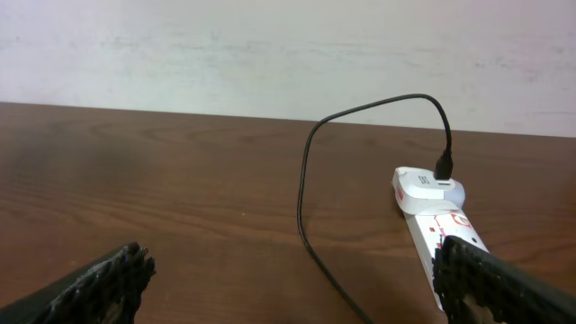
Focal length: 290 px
Q: How far forward of the tool tip is the white adapter at column 430, row 198, along the tool axis? Round it.
A: 0.21 metres.
Q: Must the end effector translate rightward to align with the white adapter at column 430, row 198?
A: Yes.
